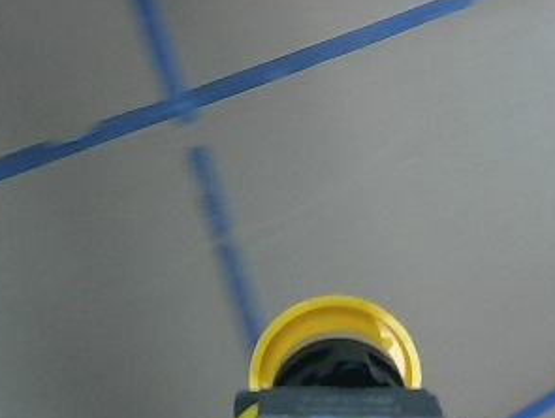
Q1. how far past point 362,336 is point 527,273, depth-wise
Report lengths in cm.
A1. about 31.8 centimetres

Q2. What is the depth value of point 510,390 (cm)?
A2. about 51.4 centimetres

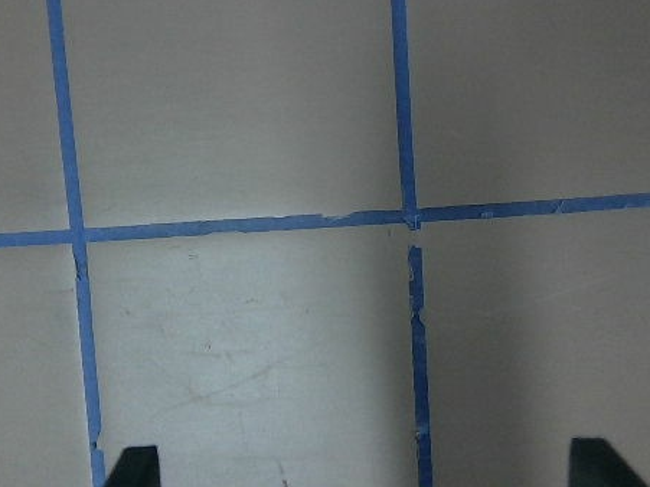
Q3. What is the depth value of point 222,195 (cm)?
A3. about 47.6 centimetres

